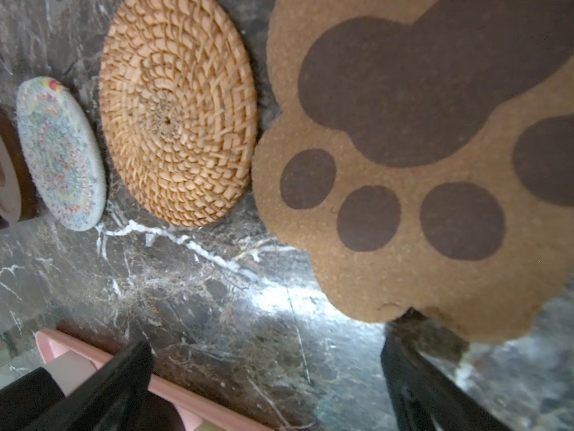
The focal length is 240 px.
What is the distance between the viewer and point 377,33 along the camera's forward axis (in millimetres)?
73

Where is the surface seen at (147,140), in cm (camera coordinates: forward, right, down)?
(12.4, -7.6, -3.8)

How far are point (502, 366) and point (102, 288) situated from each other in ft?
0.87

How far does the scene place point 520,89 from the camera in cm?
6.6

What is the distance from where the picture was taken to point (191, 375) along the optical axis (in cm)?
17.8

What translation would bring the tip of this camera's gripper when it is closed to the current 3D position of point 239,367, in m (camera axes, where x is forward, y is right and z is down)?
(0.057, -0.021, 0.040)

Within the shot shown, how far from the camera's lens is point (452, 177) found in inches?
3.00

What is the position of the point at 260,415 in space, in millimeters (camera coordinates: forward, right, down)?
(155, -18, 120)

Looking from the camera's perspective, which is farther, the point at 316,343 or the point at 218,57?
the point at 316,343

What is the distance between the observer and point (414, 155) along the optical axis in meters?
0.08

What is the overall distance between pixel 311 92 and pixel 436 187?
1.94 inches

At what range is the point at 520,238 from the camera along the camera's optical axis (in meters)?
0.07

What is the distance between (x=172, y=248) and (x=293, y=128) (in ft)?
0.35

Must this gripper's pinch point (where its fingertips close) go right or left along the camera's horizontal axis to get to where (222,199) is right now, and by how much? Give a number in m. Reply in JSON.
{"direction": "left", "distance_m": 0.022}

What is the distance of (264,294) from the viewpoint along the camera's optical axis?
0.13m

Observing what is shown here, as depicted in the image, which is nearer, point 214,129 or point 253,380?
point 214,129

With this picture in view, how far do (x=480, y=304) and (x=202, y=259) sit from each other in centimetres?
12.6

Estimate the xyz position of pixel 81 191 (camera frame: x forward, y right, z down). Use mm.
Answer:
(160, -147, -16)

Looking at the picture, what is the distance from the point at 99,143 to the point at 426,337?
0.680 feet

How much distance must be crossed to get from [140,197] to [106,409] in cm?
10.2

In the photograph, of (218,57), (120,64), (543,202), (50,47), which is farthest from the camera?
(50,47)

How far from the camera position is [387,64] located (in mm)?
75

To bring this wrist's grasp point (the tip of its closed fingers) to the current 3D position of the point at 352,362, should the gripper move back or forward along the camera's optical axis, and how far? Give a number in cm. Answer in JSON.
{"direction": "forward", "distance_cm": 2.2}

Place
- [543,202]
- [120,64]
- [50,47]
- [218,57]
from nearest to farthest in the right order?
[543,202] → [218,57] → [120,64] → [50,47]

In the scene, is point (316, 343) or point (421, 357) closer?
point (421, 357)

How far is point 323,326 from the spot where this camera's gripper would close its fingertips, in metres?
0.04

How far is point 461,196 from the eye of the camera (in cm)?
7.7
